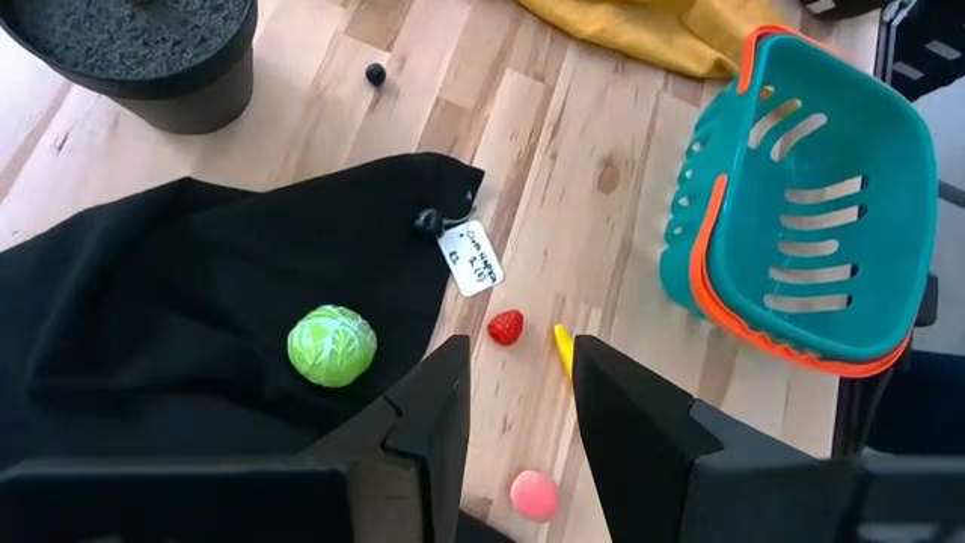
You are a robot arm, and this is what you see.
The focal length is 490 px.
Tapping the red berry on its right side as the camera sees it: will that move the red berry away from the lime-green cabbage ball seen at 333,344?
no
Measuring sideways from the black cloth seen at 159,293, which edge of the frame, right or left, could a ruler reach only in the longest distance?
right
Someone behind the camera is looking at the red berry. Which way should they turn their head to see the lime-green cabbage ball seen at 333,344, right or left?
left
Suppose the lens faces south horizontally: is the black cloth seen at 159,293 more to the west or east of the image centre?
east
If this image were a map with north pointing down, which of the pink ball seen at 534,490 or the lime-green cabbage ball seen at 333,344 would lie further north?
the pink ball
